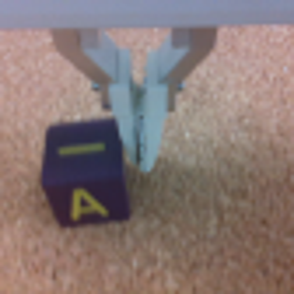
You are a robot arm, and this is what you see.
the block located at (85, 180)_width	0.032 metres
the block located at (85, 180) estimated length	0.047 metres
